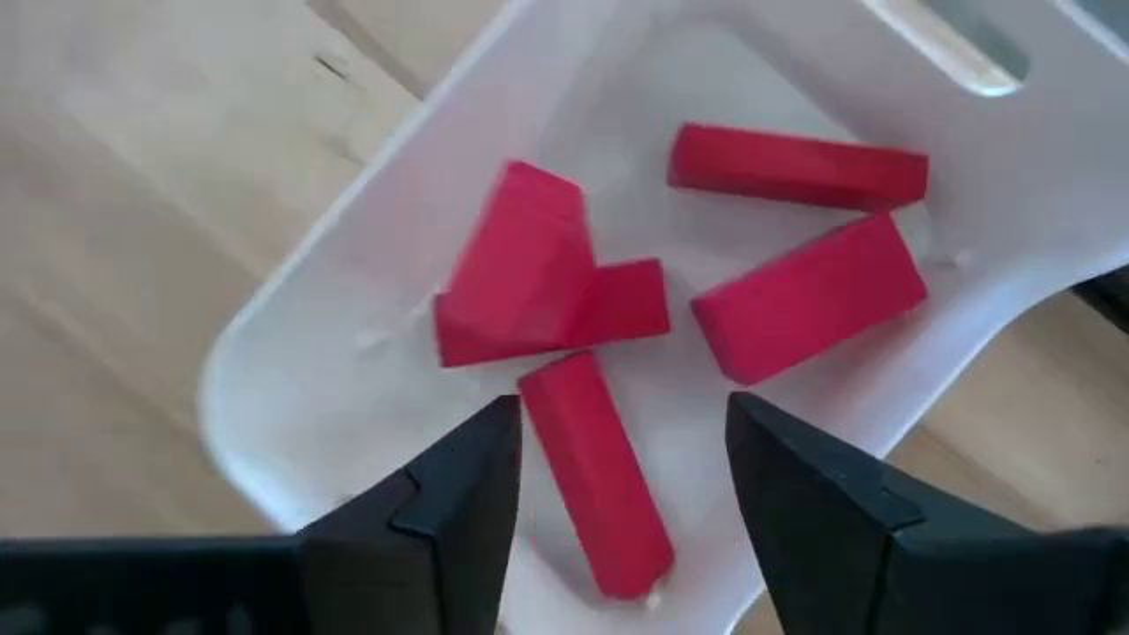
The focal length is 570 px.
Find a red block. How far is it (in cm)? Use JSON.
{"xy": [567, 395], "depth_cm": 17.7}
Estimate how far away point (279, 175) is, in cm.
20.8
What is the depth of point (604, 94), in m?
0.199
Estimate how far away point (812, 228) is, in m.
0.196
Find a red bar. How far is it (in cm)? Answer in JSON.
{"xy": [727, 159], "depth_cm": 17.6}
